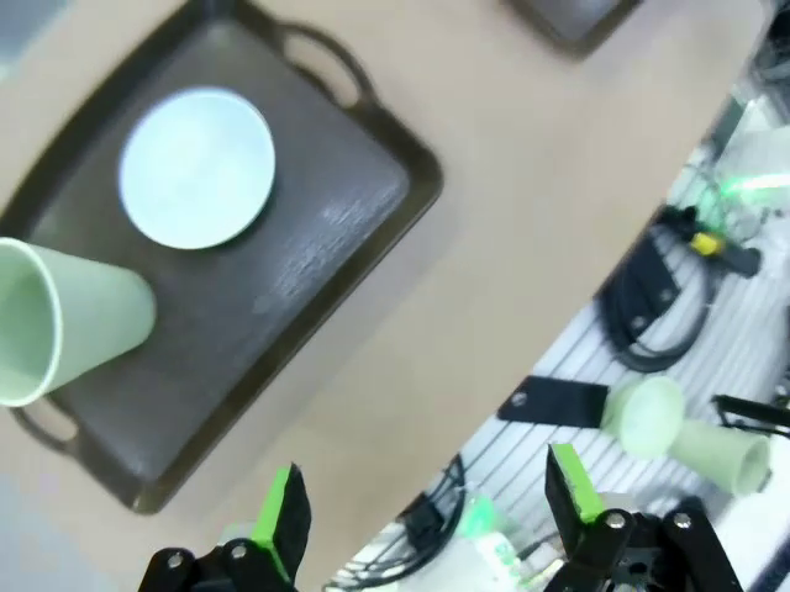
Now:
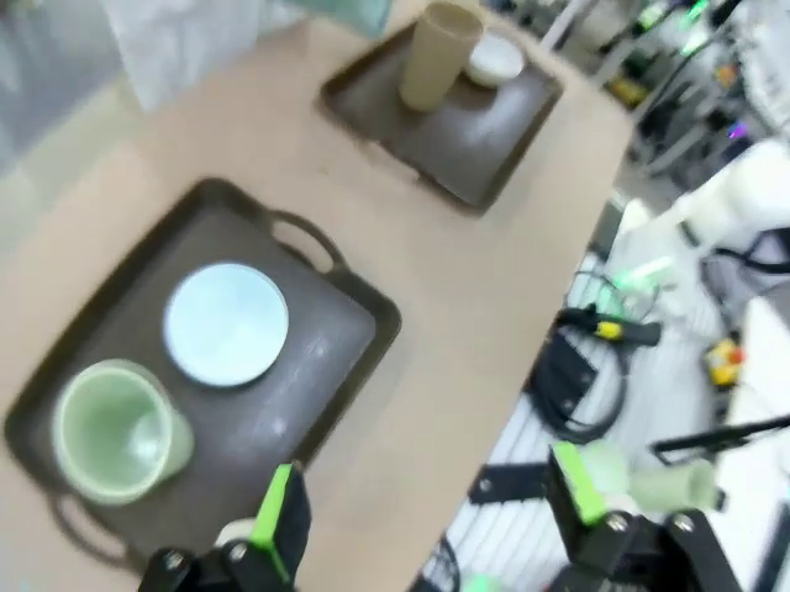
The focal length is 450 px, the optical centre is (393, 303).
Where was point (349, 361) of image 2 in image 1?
[364, 229]
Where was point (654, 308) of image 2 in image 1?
[759, 233]
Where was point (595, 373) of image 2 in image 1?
[678, 291]
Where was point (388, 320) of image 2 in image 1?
[426, 176]
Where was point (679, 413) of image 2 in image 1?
[752, 364]
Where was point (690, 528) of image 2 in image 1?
on the gripper
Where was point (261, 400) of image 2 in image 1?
[239, 269]
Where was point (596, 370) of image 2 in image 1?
[680, 289]
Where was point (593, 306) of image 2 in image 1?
[692, 210]
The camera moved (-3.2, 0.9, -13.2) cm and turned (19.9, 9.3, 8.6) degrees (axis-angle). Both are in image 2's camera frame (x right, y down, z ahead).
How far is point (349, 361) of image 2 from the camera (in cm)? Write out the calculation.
Same point in image 1: (364, 229)
Lens distortion: small
Without the rotation = (364, 229) rotated by (-19.9, -9.3, -8.6) degrees = (289, 398)
Shift in x = 289 - 349 = -60 px
Pixels from centre = 289 - 393 = -104 px
Depth = (focal length * move right - pixels from centre * move ahead) / shift = (450 * (-3.2) - (-104) * (-13.2)) / (-60) = (-1440 - 1372.8) / (-60) = -2812.8 / (-60) = 46.9 cm
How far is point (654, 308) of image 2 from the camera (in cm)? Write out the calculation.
Same point in image 1: (759, 233)
Lens distortion: too large to triangulate
Estimated depth: about 78.7 cm
